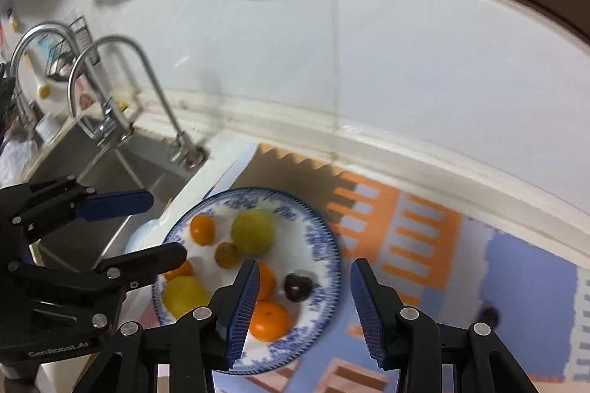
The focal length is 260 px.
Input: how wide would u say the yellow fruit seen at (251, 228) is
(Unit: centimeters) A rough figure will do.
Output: It measures about 4 centimeters.
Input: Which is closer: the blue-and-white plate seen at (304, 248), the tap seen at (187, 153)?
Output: Looks like the blue-and-white plate.
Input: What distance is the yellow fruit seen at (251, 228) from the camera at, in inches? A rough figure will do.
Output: Depth: 10 inches.
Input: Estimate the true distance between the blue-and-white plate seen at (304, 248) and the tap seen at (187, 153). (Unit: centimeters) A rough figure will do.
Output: Just about 25 centimeters.
